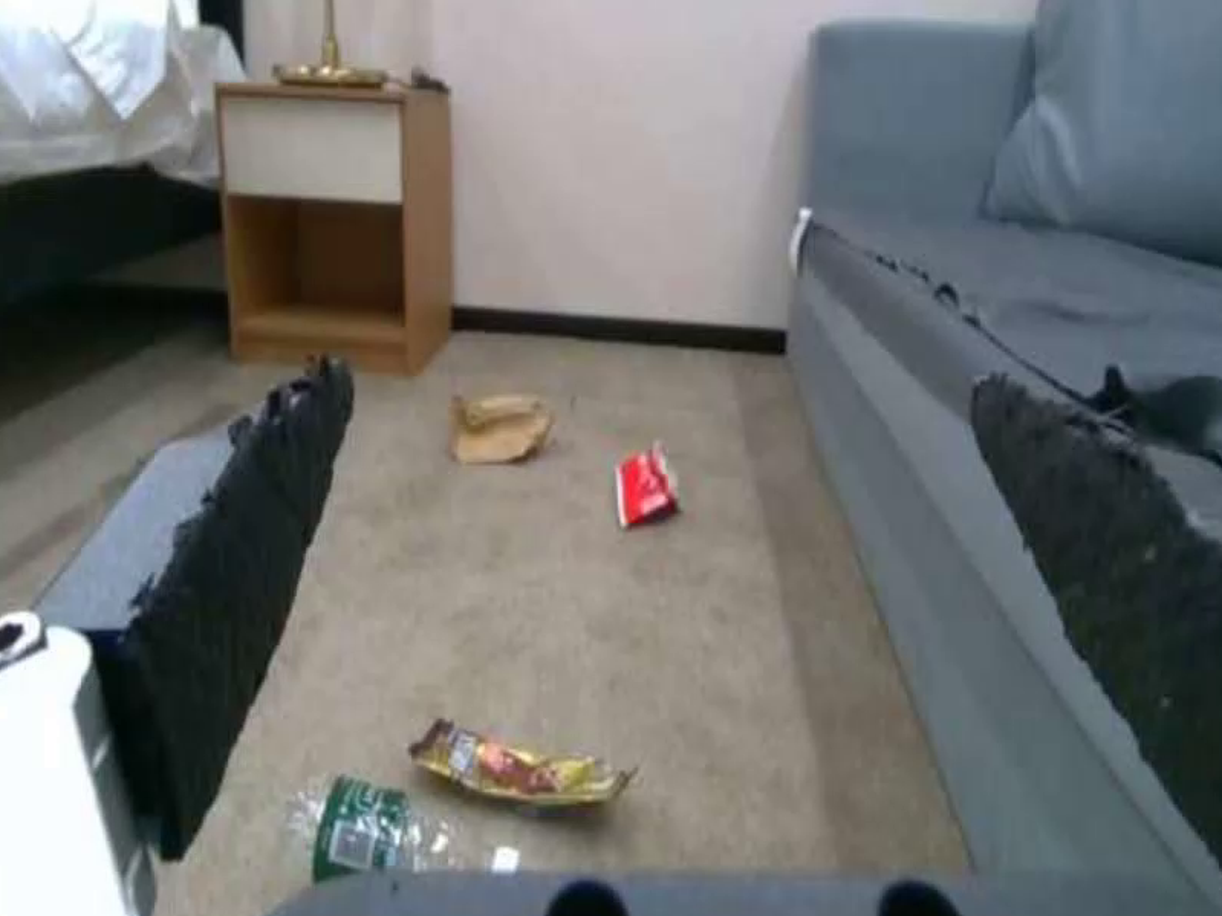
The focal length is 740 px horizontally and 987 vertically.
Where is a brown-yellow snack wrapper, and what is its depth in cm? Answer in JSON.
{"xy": [505, 773], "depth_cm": 66.8}
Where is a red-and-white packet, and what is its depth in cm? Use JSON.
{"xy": [643, 477], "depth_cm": 114.8}
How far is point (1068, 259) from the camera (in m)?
0.983
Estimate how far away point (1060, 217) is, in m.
1.277
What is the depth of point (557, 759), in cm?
68.7
